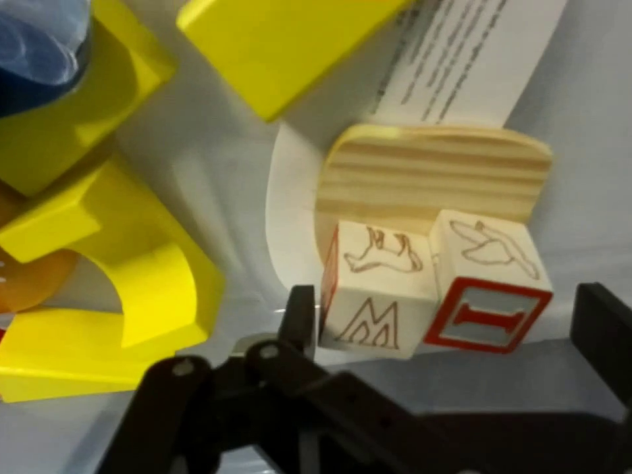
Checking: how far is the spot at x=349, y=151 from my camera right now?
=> about 0.139 m
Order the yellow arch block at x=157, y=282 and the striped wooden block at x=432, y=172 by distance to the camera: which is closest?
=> the striped wooden block
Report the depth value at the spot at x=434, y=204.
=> about 0.146 m
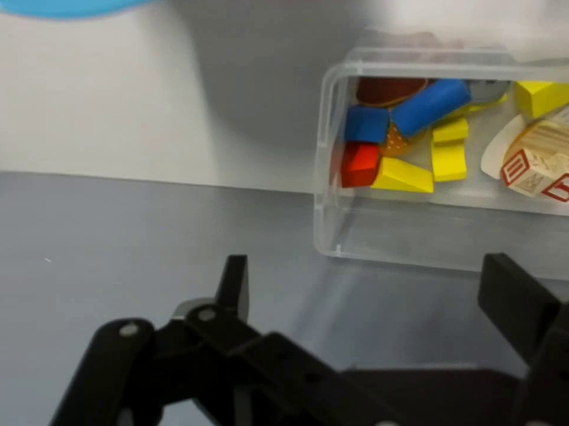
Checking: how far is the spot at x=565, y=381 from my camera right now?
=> about 0.083 m
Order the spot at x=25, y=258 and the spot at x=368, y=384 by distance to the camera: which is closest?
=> the spot at x=368, y=384
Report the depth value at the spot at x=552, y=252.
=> about 0.457 m
